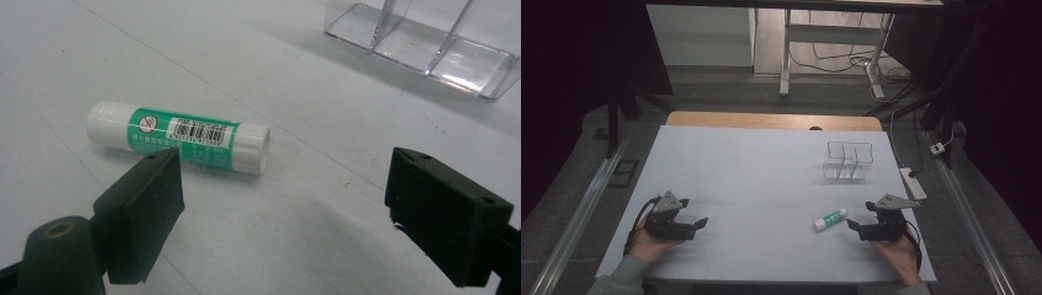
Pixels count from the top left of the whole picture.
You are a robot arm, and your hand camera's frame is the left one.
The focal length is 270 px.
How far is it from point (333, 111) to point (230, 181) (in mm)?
79

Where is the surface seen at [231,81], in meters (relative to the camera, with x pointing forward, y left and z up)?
(0.188, 0.020, 0.047)

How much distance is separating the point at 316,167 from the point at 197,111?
8.4 cm

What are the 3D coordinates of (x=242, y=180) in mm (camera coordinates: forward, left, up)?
(144, 9, -17)

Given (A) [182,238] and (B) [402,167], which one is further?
(A) [182,238]

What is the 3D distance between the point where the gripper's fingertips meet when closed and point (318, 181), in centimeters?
3.8

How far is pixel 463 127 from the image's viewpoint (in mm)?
158

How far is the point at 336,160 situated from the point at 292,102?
5.0 centimetres

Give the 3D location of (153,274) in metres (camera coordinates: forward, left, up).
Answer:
(0.118, 0.047, -0.056)

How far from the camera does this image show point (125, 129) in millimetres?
137

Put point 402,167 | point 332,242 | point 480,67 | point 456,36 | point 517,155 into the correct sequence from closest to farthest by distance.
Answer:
point 402,167 → point 332,242 → point 517,155 → point 480,67 → point 456,36

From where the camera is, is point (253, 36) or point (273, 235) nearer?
point (273, 235)

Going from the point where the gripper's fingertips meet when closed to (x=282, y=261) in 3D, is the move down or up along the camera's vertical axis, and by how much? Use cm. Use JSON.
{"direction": "down", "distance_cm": 4.3}

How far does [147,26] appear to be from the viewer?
0.765 feet

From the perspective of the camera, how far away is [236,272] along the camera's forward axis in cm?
11.8

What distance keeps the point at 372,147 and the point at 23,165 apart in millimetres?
202

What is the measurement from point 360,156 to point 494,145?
7.7 centimetres

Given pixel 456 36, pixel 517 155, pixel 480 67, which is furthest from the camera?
pixel 456 36

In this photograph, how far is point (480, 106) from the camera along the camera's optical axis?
167mm

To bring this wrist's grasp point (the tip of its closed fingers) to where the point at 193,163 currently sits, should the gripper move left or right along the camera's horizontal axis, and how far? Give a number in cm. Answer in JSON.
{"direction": "left", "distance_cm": 4.6}

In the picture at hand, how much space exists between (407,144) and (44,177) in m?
0.21

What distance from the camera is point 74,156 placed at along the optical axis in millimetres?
156

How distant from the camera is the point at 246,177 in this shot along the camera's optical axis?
0.473ft

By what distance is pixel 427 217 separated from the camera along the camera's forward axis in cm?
7.6

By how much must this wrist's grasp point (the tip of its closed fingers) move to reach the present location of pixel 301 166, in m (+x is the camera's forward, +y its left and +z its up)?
(0.035, -0.014, -0.002)

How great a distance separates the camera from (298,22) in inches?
8.91
